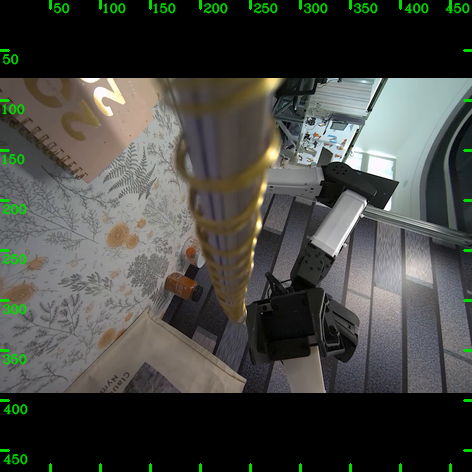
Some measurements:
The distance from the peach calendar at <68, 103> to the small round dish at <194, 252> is 448 millimeters.
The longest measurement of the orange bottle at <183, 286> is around 115 millimeters.
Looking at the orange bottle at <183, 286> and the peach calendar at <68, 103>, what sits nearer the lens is the peach calendar.
